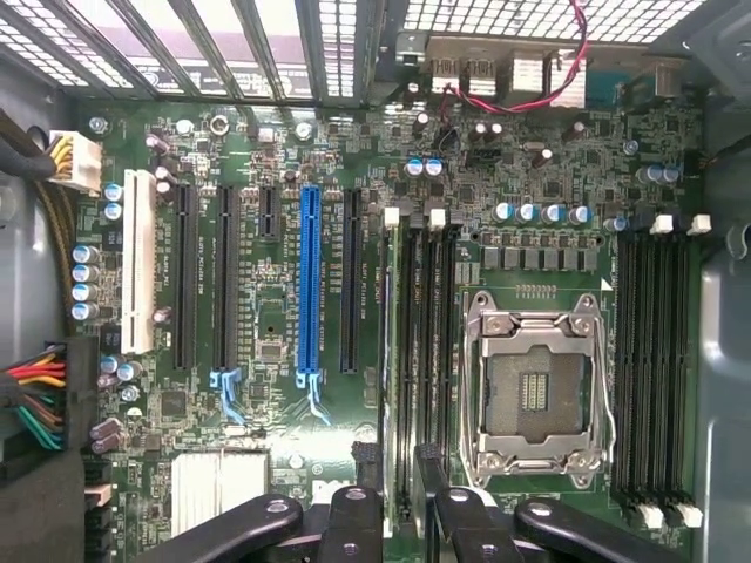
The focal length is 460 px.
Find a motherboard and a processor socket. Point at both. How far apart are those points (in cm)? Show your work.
Motherboard: at (486, 348), depth ≈ 23.2 cm
Processor socket: at (535, 413), depth ≈ 23.9 cm
Difference in the image plane ≈ 4.4 cm
Depth difference = 23.9 - 23.2 = 0.7 cm
Total distance = √(difference in the image plane² + depth difference²) = √(4.4² + 0.7²) = 4.5 cm
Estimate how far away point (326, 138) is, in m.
0.234
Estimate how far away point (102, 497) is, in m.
0.222
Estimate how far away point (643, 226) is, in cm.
22.7
